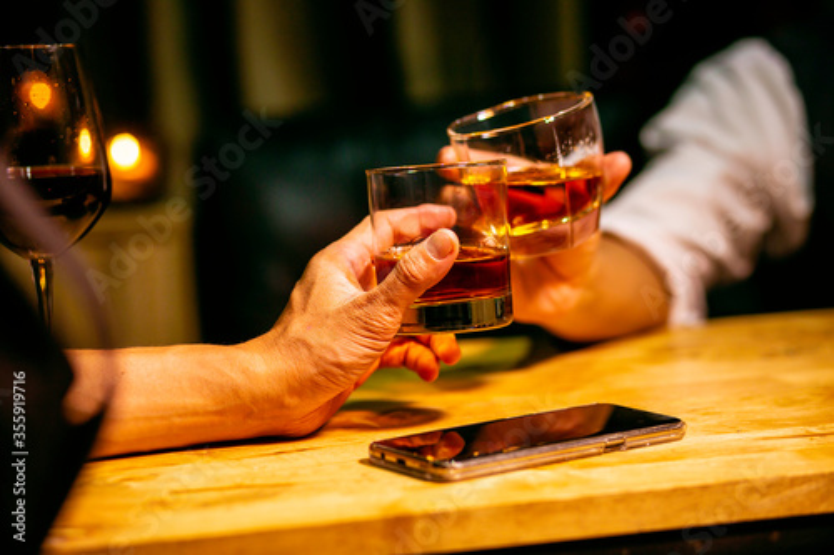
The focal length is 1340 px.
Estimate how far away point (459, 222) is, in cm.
70.4
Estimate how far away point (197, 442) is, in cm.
71.8
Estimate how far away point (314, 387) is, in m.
0.71
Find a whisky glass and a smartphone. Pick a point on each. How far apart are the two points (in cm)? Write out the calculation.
Whisky glass: at (474, 230), depth ≈ 70.8 cm
Smartphone: at (522, 440), depth ≈ 66.0 cm
Difference across the image ≈ 10.8 cm
Depth difference = 70.8 − 66.0 = 4.8 cm
Distance = √(difference across the image² + depth difference²) = √(10.8² + 4.8²) = 11.8 cm
